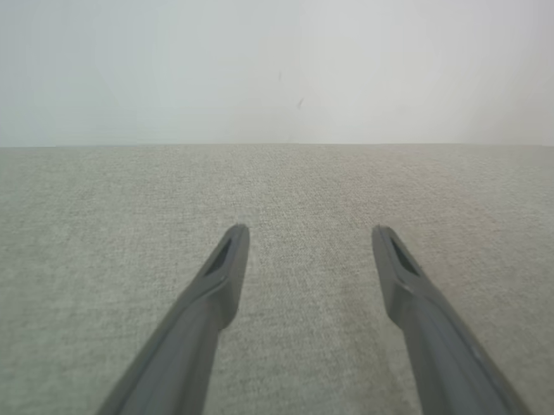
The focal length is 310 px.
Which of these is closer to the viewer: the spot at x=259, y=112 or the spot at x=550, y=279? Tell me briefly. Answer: The spot at x=550, y=279 sits closer.
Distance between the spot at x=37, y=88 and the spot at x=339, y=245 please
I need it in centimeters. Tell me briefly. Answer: ~42.7 centimetres
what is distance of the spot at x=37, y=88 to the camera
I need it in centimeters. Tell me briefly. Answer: Roughly 38.3 centimetres.
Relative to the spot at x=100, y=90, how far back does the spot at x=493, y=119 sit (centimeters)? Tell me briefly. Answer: Roughly 17.0 centimetres farther from the camera.
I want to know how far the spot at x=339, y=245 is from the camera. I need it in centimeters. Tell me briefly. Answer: Looks like 14.4 centimetres.
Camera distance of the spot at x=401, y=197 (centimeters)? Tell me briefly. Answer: I'd estimate 19.3 centimetres.
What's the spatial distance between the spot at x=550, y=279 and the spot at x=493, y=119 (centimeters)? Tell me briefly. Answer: Approximately 56.8 centimetres.
